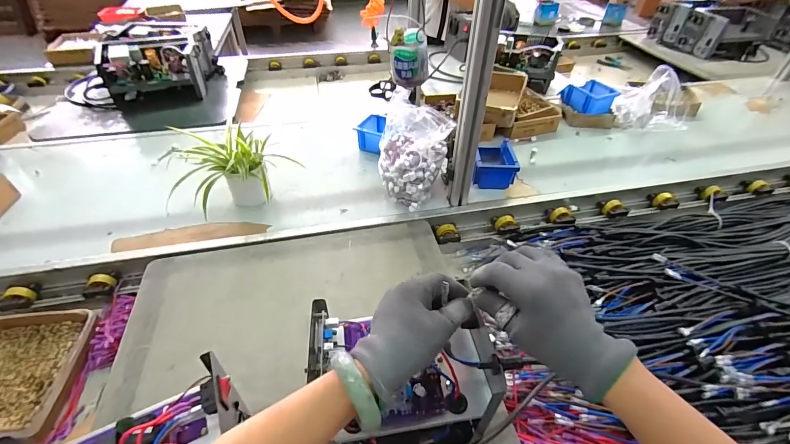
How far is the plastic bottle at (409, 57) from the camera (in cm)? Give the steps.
Edge pixels: (408, 27), (410, 87)
True span ≈ 9.9 cm
Span in pixels = √((410 - 408)² + (87 - 27)²) = 60 px
Focal length ≈ 360 px
Depth = focal length × true span / span in pixels = 360 × 9.9 / 60 = 59.4 cm
